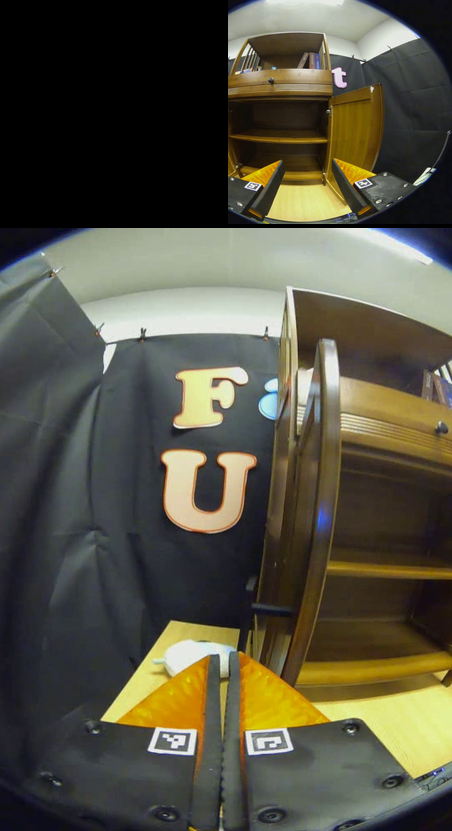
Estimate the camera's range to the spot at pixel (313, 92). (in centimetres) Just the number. 42
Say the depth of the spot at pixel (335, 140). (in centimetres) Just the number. 41
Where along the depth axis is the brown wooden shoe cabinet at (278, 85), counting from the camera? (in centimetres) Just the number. 36
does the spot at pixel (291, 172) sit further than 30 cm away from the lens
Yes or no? yes
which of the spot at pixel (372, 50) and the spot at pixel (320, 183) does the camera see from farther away spot at pixel (372, 50)
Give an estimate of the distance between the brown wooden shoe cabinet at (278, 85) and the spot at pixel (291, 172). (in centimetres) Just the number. 60
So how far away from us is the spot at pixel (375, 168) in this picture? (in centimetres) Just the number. 98
